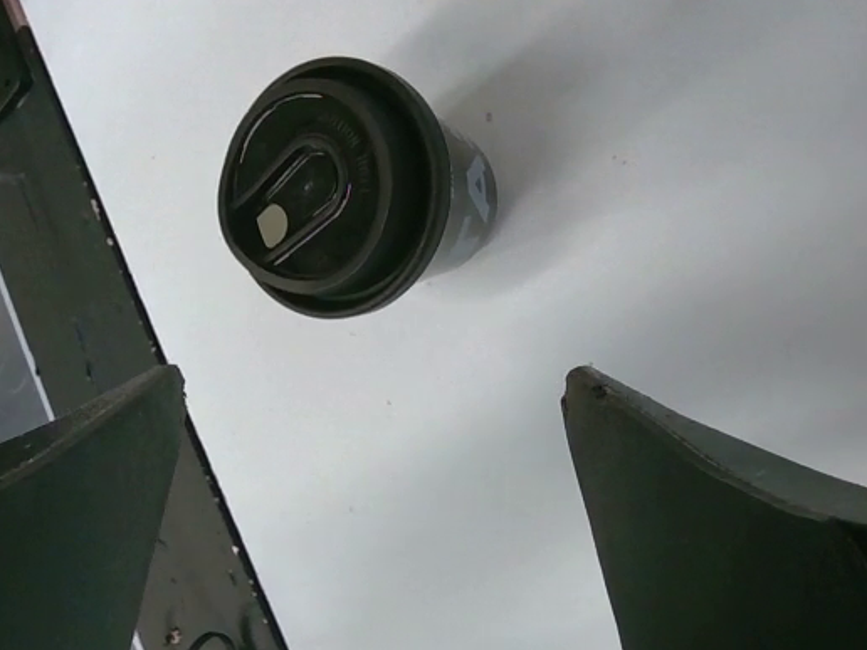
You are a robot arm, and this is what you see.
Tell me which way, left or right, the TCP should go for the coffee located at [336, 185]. left
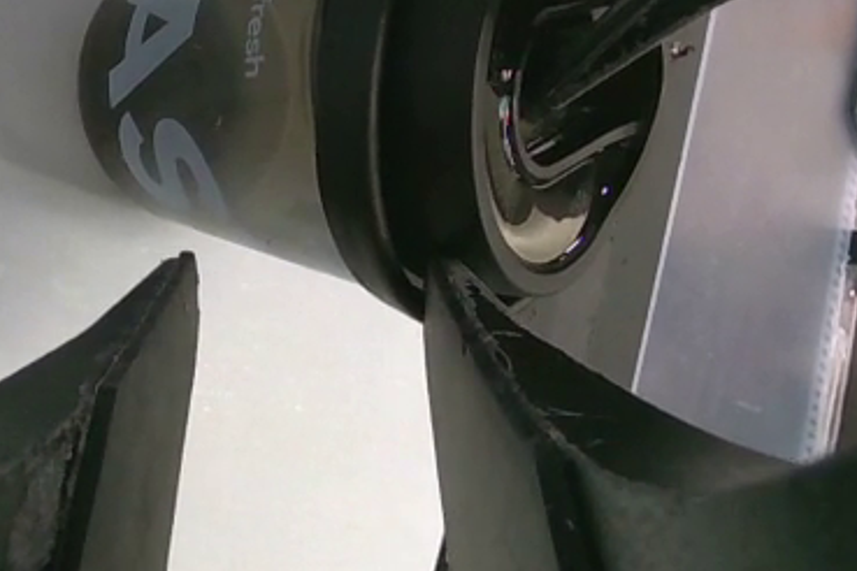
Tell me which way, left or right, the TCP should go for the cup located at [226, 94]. left
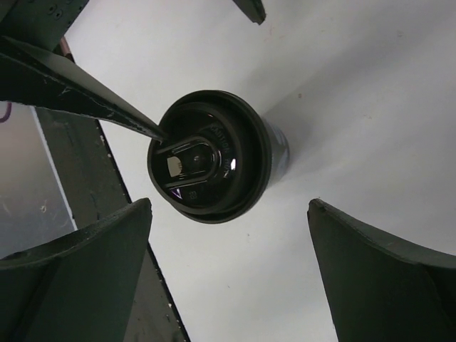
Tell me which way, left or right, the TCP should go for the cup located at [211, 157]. left
